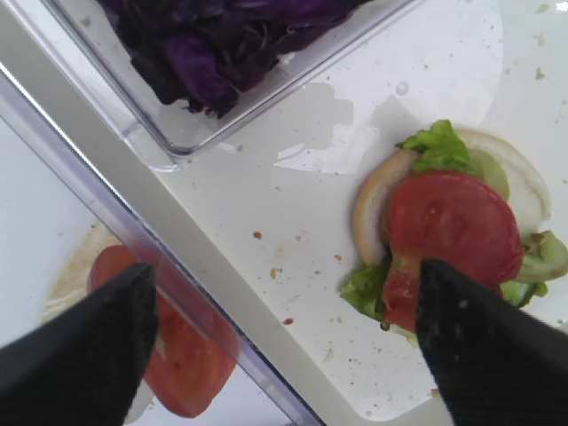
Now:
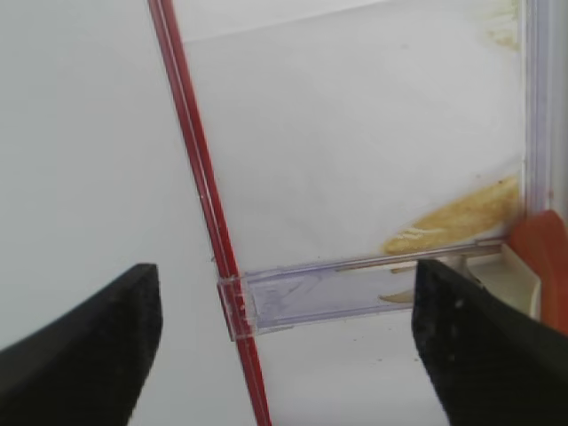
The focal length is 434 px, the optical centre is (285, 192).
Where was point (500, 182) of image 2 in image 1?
[93, 227]
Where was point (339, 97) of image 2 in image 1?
out of view
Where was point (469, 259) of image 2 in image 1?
hidden
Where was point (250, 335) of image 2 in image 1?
out of view
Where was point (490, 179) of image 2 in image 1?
[81, 229]
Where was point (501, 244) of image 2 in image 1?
hidden
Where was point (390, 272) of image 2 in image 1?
hidden
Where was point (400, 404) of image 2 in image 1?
out of view
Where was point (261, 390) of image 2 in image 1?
out of view
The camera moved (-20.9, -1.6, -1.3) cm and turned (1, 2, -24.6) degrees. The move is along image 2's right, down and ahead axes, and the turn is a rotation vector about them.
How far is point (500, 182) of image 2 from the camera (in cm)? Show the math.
In image 1: (93, 227)
Lens distortion: small
Without the rotation = (93, 227) rotated by (-1, -2, 24.6) degrees = (76, 147)
Shift in x = 76 - 500 = -424 px
Pixels from centre = 76 - 285 = -209 px
Depth = (focal length × move right - pixels from centre × move ahead) / shift = (434 × (-20.9) - (-209) × (-1.3)) / (-424) = (-9070.6 - 271.7) / (-424) = -9342.3 / (-424) = 22.0 cm
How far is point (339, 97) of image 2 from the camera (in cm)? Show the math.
In image 1: out of view, so can't triangulate
Depth by eye ≈ 21.0 cm
